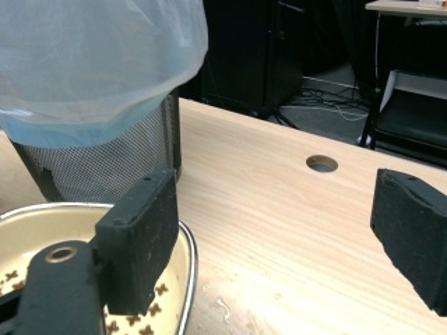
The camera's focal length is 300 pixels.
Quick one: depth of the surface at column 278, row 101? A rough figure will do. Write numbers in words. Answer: two thousand thirty-five millimetres
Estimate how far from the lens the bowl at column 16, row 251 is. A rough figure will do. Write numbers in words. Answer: two hundred millimetres
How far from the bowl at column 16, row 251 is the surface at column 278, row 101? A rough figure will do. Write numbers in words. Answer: one thousand nine hundred sixty-nine millimetres
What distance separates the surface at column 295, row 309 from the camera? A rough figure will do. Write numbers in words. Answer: two hundred seventy-two millimetres
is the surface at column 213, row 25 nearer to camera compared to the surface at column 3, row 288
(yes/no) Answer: no
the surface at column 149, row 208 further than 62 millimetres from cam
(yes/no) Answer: yes
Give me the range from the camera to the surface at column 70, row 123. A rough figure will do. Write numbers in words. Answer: two hundred sixty-nine millimetres
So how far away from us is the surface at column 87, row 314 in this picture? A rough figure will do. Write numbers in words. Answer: fifty millimetres
